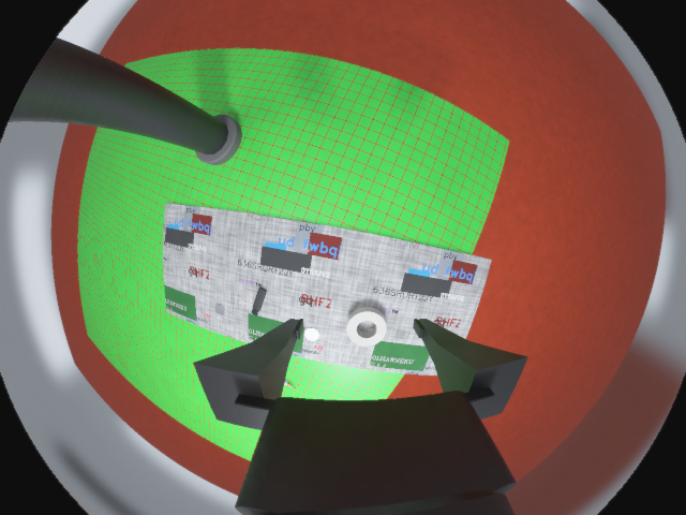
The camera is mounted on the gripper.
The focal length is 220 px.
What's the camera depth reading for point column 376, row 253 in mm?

334

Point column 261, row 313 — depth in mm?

364

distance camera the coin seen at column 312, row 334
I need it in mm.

362

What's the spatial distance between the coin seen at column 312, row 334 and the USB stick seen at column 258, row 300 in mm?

106

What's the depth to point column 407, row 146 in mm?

304

